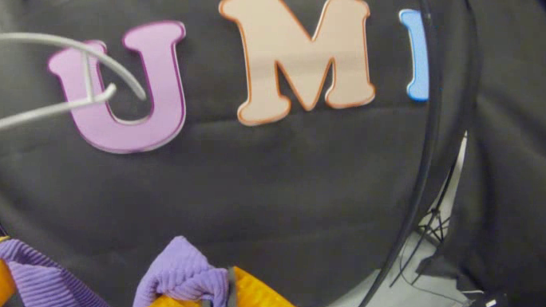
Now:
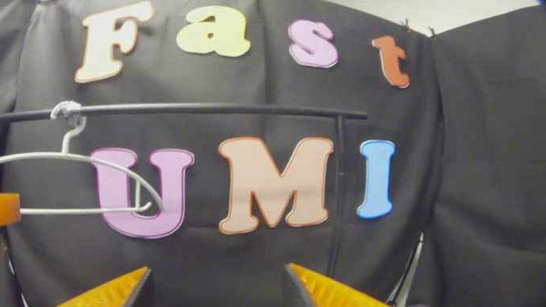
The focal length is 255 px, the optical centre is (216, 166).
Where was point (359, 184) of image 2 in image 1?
[404, 58]
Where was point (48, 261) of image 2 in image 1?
[35, 213]
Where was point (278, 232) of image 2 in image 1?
[317, 119]
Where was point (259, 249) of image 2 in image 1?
[293, 146]
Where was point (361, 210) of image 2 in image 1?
[411, 90]
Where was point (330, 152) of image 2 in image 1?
[366, 15]
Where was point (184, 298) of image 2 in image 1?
[209, 224]
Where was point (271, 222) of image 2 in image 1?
[307, 102]
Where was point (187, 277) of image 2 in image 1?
[208, 196]
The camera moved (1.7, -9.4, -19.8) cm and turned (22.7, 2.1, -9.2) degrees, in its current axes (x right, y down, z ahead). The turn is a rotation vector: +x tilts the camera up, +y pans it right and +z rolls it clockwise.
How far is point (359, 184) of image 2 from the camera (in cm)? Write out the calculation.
In image 1: (404, 58)
Lens distortion: too large to triangulate
Depth by eye ≈ 75.4 cm
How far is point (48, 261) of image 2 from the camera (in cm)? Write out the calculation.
In image 1: (35, 213)
Lens distortion: too large to triangulate
Depth by eye ≈ 63.3 cm
